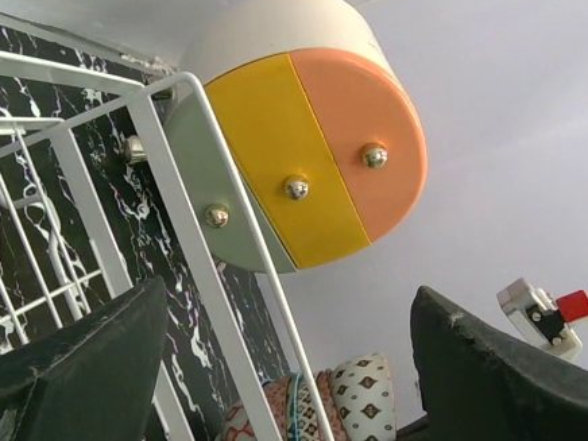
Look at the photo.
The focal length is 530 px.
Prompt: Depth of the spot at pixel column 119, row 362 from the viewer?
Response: 11 cm

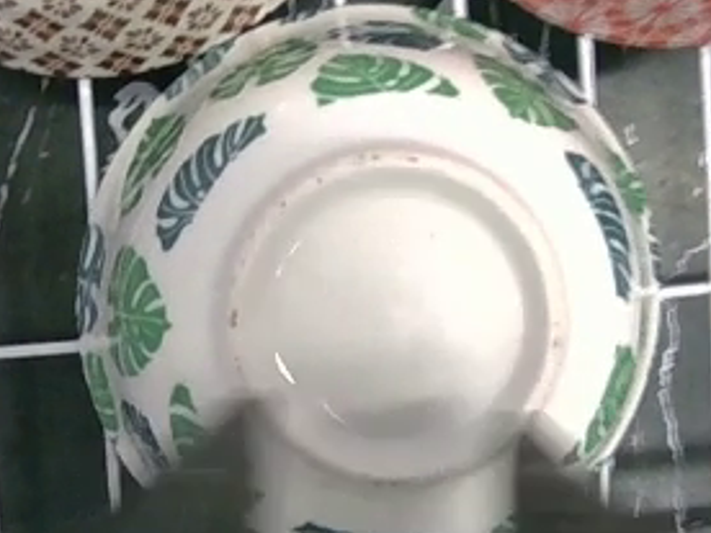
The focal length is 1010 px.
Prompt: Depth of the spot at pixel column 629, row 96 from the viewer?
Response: 26 cm

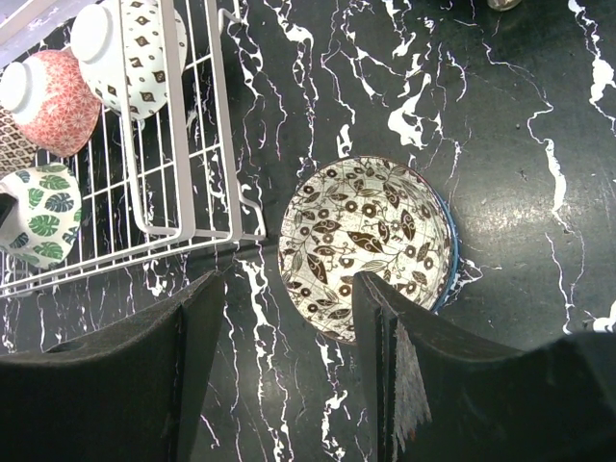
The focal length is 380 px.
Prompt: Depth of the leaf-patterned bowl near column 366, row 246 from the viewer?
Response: 28 cm

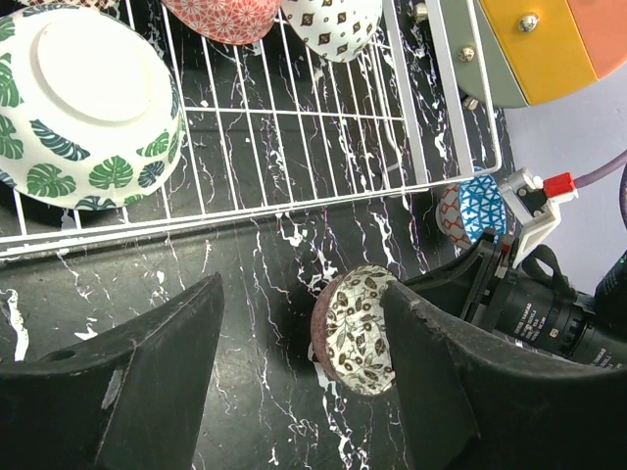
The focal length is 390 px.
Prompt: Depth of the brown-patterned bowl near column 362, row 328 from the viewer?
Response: 39 cm

